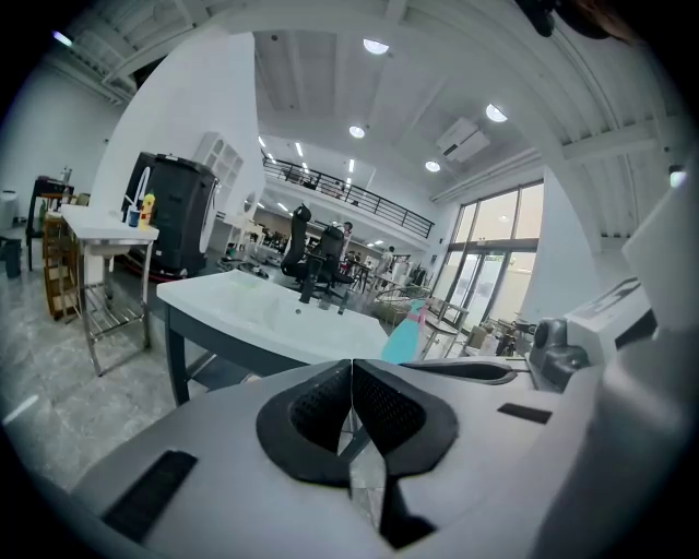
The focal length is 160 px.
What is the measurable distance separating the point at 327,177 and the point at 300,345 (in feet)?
23.952

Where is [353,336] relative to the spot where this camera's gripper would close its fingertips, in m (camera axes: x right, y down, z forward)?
(0.002, 0.144, 0.422)

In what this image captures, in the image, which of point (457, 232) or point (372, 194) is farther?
point (372, 194)

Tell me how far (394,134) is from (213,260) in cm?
652.6

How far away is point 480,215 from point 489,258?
1793 millimetres

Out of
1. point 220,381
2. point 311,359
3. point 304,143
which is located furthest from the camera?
point 304,143

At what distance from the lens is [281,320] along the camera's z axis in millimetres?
563

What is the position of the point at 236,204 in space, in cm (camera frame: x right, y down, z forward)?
(-252.8, -163.6, 306.1)

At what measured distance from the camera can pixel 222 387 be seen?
1.443 ft

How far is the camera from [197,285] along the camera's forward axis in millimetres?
384

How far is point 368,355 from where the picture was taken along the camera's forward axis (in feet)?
1.392

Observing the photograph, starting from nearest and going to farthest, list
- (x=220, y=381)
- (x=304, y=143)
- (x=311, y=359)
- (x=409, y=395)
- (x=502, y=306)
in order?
(x=409, y=395) → (x=311, y=359) → (x=220, y=381) → (x=502, y=306) → (x=304, y=143)

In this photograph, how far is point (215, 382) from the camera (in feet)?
1.444

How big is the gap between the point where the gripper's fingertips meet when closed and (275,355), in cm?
30.2

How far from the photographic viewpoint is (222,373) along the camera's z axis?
1.617ft

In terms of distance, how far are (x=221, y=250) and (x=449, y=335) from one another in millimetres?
3953

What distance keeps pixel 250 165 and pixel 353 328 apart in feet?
13.867

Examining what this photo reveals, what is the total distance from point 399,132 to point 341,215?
12.413ft

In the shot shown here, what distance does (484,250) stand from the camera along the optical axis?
3987 millimetres

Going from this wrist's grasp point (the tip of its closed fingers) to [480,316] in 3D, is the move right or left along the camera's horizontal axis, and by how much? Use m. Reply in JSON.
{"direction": "right", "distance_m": 3.314}

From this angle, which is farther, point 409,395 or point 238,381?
point 238,381

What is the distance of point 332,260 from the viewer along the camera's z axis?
240.8 cm

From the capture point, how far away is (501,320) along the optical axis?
98.93 inches

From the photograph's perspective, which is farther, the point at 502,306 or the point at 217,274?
the point at 502,306

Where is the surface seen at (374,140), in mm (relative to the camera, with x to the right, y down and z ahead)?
(884, -5134, 5042)

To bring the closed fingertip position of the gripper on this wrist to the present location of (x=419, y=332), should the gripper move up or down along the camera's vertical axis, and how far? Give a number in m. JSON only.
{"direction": "down", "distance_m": 0.093}

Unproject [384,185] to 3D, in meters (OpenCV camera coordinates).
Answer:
(1.480, -3.978, 6.406)
